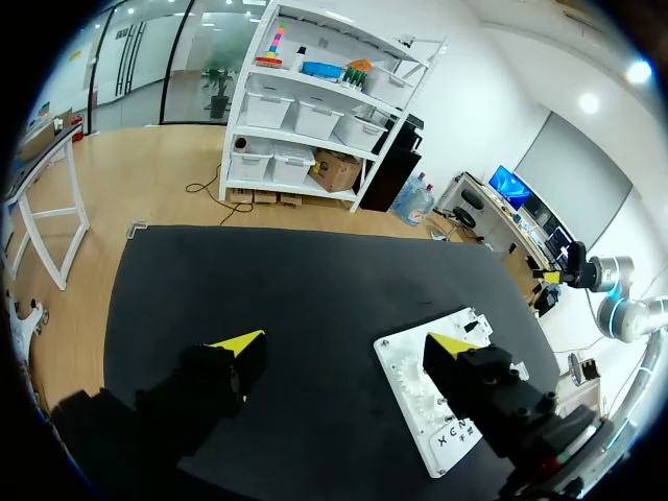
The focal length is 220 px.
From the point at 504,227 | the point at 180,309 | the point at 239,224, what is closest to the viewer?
the point at 180,309

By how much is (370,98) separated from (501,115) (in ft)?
6.725

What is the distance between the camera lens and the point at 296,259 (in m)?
0.346

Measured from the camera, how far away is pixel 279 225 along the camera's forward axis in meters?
1.434

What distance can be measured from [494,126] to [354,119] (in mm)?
2065

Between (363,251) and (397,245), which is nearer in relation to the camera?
(363,251)

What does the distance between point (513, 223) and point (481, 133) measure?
1.167 meters

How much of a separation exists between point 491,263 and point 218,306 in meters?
0.883

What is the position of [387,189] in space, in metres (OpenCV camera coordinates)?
(0.399, -0.601, 1.927)

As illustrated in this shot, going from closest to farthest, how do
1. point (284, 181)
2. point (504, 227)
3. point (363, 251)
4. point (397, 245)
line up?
point (363, 251), point (397, 245), point (284, 181), point (504, 227)

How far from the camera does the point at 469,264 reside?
0.615 m

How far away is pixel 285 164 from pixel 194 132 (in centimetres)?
162.6

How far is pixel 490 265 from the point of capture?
0.703 m

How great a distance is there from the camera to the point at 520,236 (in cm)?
187.8

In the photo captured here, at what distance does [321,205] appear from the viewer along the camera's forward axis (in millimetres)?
1799

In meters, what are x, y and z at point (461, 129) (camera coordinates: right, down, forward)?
(1.337, -1.422, 1.943)

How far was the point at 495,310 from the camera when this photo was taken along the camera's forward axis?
0.509 m

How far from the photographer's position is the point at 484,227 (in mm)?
2650

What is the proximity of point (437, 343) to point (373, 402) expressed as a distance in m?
0.207

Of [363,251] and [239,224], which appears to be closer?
[363,251]

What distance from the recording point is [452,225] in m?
2.503

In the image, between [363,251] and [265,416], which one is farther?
[363,251]

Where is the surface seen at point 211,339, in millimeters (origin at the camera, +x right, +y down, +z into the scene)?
(-151, 96, 204)
